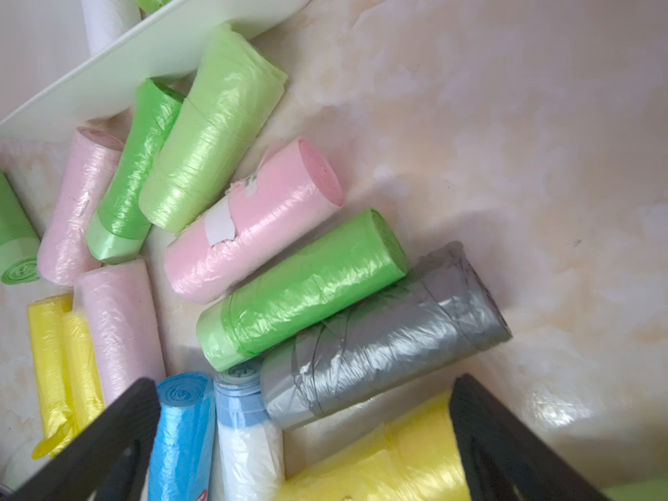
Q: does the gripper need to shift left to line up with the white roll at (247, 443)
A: Yes.
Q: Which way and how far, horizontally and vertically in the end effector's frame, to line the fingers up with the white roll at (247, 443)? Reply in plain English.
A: To line the gripper up with the white roll at (247, 443) in its own frame, it should move 34 millimetres left and 137 millimetres down.
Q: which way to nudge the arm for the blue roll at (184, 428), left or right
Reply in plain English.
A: Compared with the jaws, the blue roll at (184, 428) is off to the left.
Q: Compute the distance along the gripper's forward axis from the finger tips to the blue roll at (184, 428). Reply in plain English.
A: To be level with the blue roll at (184, 428), the gripper must still advance 89 millimetres.
